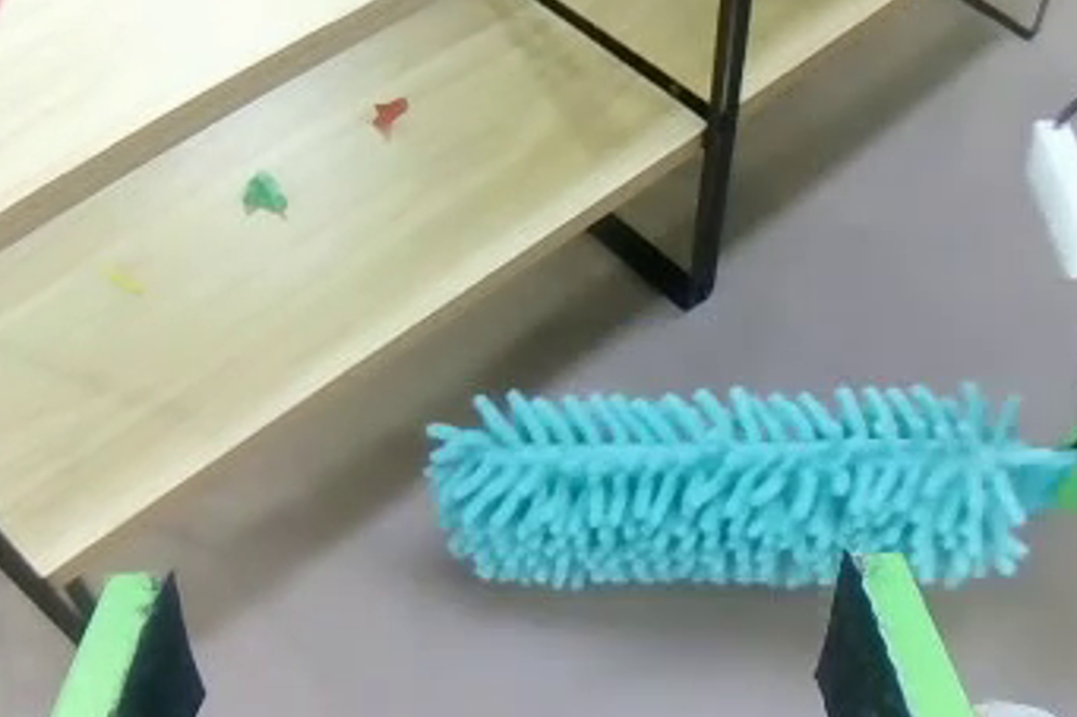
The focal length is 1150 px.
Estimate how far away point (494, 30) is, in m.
0.644
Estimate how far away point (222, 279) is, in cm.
54.1
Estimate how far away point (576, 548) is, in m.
0.533
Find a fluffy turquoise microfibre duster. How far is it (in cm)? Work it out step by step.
Position in the image: (743, 488)
Edges: (764, 395), (767, 581)
Apparent size = √((767 − 764)² + (581 − 395)²) = 186 px
Physical size ≈ 8.6 cm
Depth = focal length × physical size / apparent size = 1150 × 8.6 / 186 = 53.2 cm
